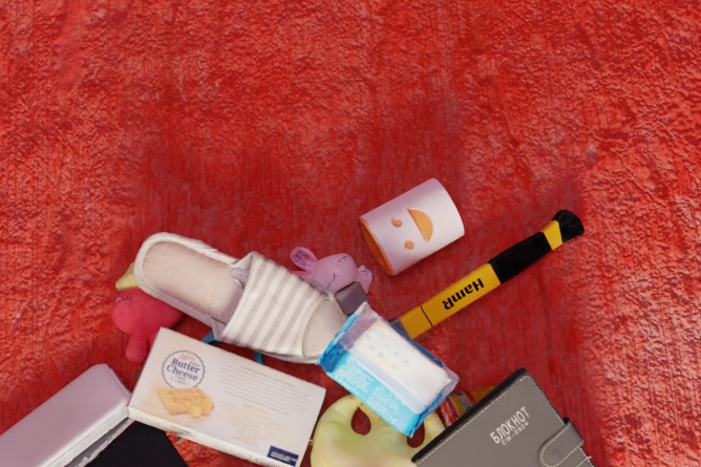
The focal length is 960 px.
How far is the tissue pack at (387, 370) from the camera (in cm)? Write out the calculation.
Endpoints: (339, 330), (437, 408)
Real span ≈ 14.2 cm
Apparent span = √((437 − 339)² + (408 − 330)²) = 125 px
Depth = focal length × real span ÷ apparent span = 960 × 14.2 ÷ 125 = 109.1 cm
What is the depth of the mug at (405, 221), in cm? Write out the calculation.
Endpoints: (371, 249), (455, 204)
Real span ≈ 11.6 cm
Apparent span = √((455 − 371)² + (249 − 204)²) = 95 px
Depth = focal length × real span ÷ apparent span = 960 × 11.6 ÷ 95 = 117.2 cm
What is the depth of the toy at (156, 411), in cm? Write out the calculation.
Endpoints: (132, 395), (193, 419)
Real span ≈ 7.9 cm
Apparent span = √((193 − 132)² + (419 − 395)²) = 66 px
Depth = focal length × real span ÷ apparent span = 960 × 7.9 ÷ 66 = 114.9 cm
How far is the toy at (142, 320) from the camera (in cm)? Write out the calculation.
Endpoints: (122, 274), (175, 325)
Real span ≈ 9.0 cm
Apparent span = √((175 − 122)² + (325 − 274)²) = 74 px
Depth = focal length × real span ÷ apparent span = 960 × 9.0 ÷ 74 = 116.8 cm
